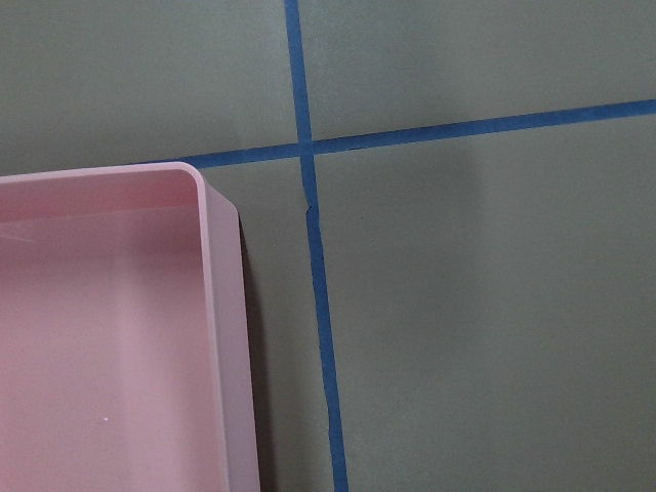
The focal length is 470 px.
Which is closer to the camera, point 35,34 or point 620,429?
point 620,429

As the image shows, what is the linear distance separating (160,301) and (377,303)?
0.533ft

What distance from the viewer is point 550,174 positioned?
0.341m

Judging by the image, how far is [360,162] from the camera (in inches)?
13.75

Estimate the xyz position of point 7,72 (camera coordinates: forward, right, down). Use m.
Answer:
(0.366, -0.250, -0.134)

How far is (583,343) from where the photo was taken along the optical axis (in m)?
0.339

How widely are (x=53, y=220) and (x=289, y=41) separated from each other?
0.224 meters

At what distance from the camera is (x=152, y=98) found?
0.359 meters

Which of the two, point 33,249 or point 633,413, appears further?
point 33,249

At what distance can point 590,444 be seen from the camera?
0.338 m

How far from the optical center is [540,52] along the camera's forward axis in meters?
0.342

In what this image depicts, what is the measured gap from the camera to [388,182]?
1.141ft

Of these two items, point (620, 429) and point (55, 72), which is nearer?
point (620, 429)

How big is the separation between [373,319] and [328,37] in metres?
0.211

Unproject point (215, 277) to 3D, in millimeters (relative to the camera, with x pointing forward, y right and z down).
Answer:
(261, -62, 18)

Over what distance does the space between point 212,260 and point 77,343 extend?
176 millimetres

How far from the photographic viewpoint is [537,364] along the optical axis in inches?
13.43

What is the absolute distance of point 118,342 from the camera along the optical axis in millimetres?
357

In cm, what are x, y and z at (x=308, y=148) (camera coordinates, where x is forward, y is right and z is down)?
(35.2, -1.6, -7.2)

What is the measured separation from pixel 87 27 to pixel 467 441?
42.2cm

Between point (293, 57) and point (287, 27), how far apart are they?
0.077 feet
